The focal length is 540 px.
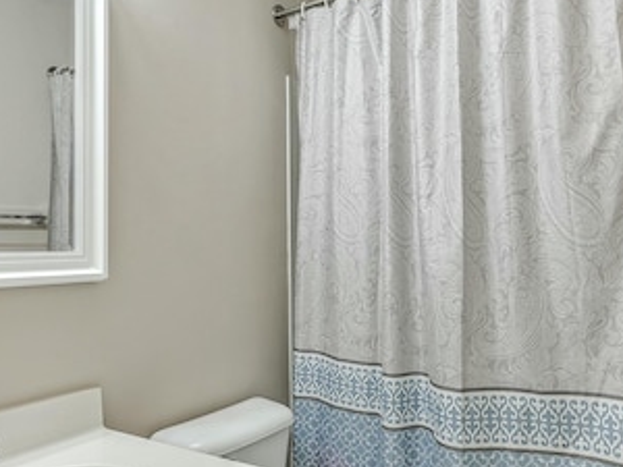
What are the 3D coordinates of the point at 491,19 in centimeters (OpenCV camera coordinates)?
(50, -59, 151)

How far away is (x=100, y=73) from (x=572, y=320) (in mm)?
1334

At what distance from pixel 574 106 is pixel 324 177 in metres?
0.78

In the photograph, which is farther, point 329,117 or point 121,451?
point 329,117

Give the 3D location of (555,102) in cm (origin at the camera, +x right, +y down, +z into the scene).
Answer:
(63, -34, 140)

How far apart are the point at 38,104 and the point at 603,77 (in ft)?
4.49

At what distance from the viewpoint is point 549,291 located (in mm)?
1404

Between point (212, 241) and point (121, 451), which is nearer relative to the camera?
point (121, 451)

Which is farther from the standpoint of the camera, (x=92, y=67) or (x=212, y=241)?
(x=212, y=241)

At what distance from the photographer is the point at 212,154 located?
65.9 inches

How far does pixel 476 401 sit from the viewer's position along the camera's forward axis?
1.48 metres

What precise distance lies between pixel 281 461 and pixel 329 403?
0.82 feet

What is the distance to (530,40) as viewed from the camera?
1454mm

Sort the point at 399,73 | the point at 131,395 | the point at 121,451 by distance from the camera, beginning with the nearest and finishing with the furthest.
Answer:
1. the point at 121,451
2. the point at 131,395
3. the point at 399,73

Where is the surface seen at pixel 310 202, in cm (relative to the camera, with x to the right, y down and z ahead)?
(0, -10, 183)

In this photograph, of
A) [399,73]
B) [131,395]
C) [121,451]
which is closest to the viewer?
[121,451]

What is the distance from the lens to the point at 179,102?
1.57 metres

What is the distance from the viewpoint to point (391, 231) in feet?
5.36

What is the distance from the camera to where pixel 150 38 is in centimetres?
148

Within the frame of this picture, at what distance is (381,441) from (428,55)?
3.91 feet

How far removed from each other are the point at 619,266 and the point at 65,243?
135cm

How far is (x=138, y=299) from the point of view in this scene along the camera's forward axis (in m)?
1.44

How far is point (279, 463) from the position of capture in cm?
160
